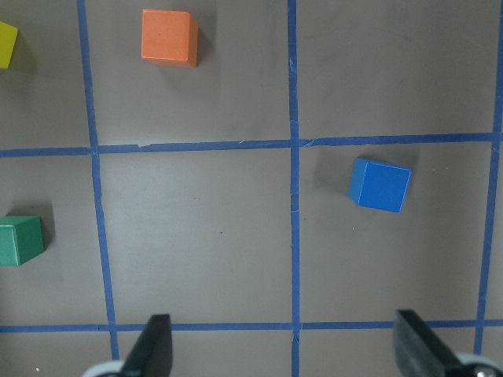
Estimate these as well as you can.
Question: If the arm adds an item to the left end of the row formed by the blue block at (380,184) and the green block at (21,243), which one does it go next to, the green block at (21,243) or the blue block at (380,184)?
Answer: The green block.

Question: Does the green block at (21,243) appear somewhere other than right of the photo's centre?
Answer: Yes.

